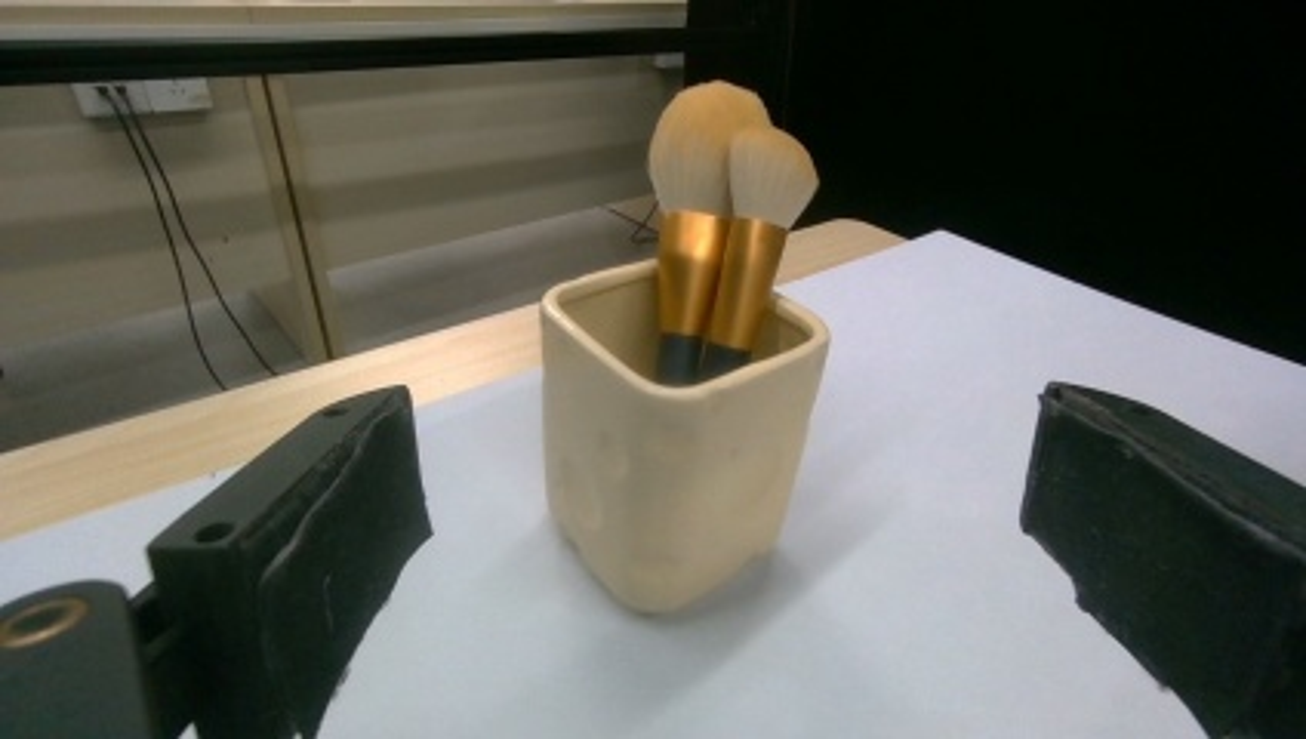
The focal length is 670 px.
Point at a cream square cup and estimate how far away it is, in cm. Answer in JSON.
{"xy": [673, 460], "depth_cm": 20.5}
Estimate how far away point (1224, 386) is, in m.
0.427
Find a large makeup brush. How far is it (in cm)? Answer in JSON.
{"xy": [713, 109], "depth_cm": 24.1}
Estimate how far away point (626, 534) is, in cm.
22.9
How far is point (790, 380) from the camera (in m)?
0.217
